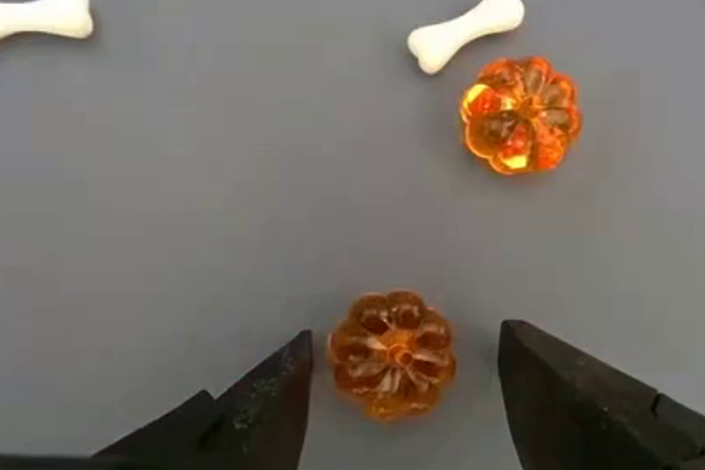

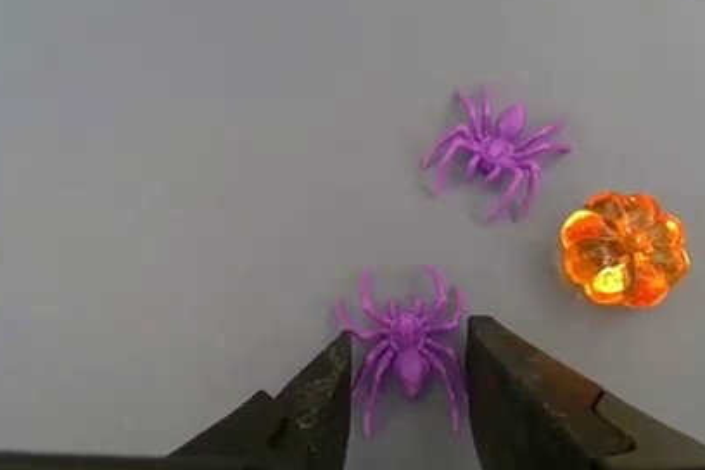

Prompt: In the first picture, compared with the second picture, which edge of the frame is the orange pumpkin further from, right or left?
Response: right

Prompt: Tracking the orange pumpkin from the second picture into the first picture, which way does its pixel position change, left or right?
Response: left

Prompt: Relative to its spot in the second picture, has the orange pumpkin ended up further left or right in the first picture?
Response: left

